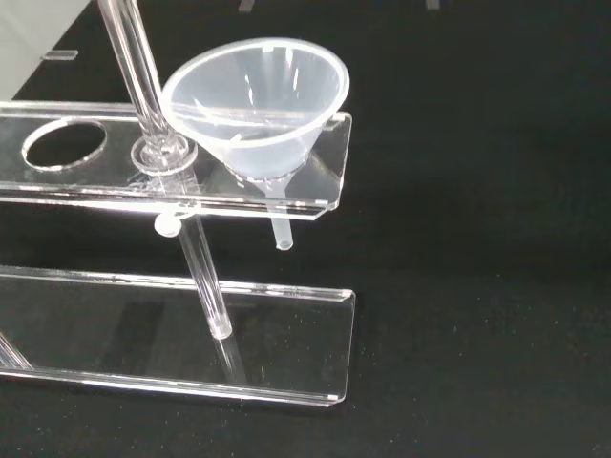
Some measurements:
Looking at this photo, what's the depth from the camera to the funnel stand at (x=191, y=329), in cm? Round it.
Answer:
It's roughly 45 centimeters from the lens.
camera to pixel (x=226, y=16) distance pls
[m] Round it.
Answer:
Pixel (x=226, y=16) sits about 0.82 meters away.
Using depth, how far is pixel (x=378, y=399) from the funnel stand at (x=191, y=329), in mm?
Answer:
Close to 153 millimeters.
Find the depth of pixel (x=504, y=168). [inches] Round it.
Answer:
It's about 22 inches away.
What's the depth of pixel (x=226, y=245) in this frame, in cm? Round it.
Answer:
Pixel (x=226, y=245) sits about 52 centimeters away.
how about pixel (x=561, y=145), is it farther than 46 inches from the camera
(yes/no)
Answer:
no
